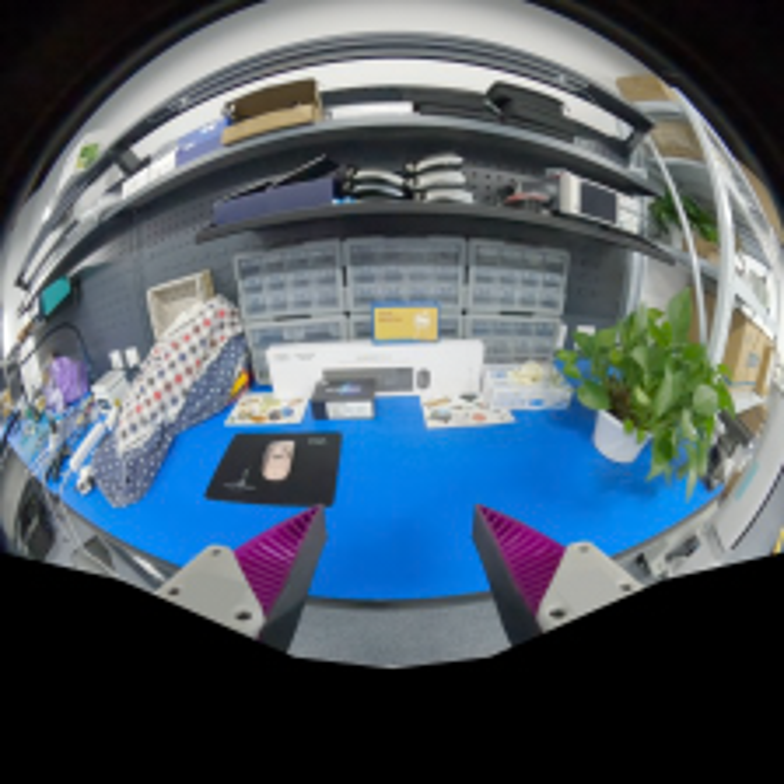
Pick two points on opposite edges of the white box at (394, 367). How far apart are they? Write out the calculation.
Actual span ≈ 53.2 cm
Edge pixels: (271, 370), (481, 366)
Span in the image = √((481 - 271)² + (370 - 366)²) = 210 px
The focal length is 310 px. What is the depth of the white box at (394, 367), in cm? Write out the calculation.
Depth = focal length × actual span / span in the image = 310 × 53.2 / 210 = 78.5 cm
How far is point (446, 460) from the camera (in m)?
0.576
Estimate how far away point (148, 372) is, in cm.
58.7
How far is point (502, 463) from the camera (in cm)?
55.7
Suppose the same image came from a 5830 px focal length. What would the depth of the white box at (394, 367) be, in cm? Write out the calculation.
Depth = focal length × actual span / span in the image = 5830 × 53.2 / 210 = 1476.9 cm
